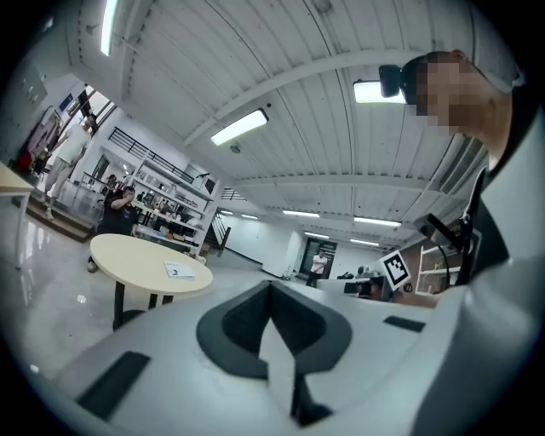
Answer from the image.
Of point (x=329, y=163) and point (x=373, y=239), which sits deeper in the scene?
point (x=373, y=239)

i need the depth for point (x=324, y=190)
3.00 meters

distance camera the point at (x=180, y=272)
0.76 meters

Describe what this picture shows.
A fisheye view from a gripper shows a large indoor room with a round pale table, shelves along a wall, several people standing around, and a person close by on the right.

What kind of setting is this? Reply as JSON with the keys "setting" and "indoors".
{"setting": "large open room with a metal ceiling and strip lights", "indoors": true}

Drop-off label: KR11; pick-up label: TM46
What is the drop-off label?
It is KR11.

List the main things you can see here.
A round table with a white card on it, several people, shelves, strip lights, stairs, a black-and-white square marker and a dark gripper.

